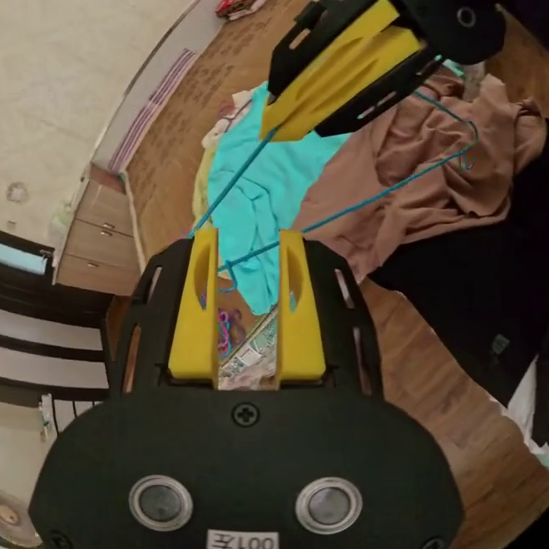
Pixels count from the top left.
**Question:** I'd like the distance from the camera to point (391, 244). Answer in cm. A rough figure will do.
**Answer:** 35

**Question:** Guess how far point (160, 342) is from the lens. Answer in cm. A rough figure will do.
**Answer:** 7

**Question:** What's the depth of point (75, 358) in this frame? Answer in cm. A rough figure will do.
**Answer:** 231

**Question:** Tell me how far into the scene point (148, 372) sits, measured from the camera. Answer in cm. A rough figure will do.
**Answer:** 6

**Question:** Does point (63, 339) appear closer to the camera than point (150, 94) in this picture?
**Answer:** no

